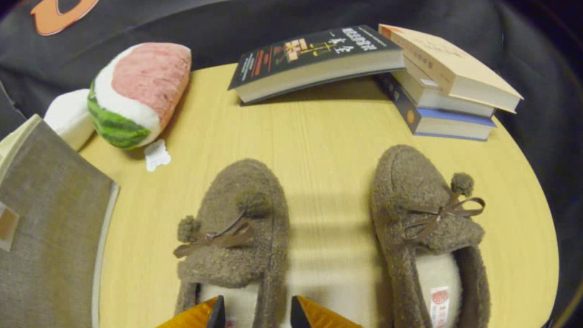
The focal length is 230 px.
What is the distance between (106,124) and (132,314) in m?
0.266

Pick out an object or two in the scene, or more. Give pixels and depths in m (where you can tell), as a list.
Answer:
- round wooden table (334,144): 0.286 m
- watermelon-slice plush (137,94): 0.247 m
- black book (313,54): 0.316 m
- storage box (37,244)

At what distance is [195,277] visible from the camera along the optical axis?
0.404 feet

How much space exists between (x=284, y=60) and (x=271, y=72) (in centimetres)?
4.2

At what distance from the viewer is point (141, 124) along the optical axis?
24.6 centimetres

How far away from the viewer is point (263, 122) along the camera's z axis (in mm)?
327

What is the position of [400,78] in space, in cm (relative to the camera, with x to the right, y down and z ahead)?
(16.7, -15.5, 29.9)

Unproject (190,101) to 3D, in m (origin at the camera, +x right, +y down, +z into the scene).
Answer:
(-0.188, -0.145, 0.399)

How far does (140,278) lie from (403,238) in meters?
0.251

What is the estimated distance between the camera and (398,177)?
0.567 ft

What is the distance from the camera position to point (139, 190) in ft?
0.847

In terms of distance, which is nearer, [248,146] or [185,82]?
[248,146]

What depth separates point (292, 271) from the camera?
0.179 meters

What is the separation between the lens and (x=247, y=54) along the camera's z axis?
1.405 feet

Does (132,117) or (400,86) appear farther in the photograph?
(400,86)

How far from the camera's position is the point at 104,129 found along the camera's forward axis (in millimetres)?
227

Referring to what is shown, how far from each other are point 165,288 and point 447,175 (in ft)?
1.154

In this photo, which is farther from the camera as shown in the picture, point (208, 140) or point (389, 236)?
point (208, 140)
